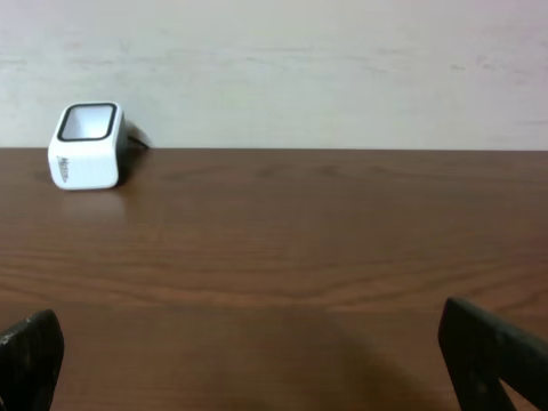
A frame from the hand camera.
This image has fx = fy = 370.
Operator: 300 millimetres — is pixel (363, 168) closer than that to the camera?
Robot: No.
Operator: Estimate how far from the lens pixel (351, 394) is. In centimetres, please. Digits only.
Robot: 25.4
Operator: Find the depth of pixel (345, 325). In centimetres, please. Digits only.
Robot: 30.3
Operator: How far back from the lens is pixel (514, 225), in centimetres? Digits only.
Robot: 43.4
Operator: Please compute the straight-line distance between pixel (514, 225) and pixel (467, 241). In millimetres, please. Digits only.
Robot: 73
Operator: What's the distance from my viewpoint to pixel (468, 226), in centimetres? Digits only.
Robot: 42.9
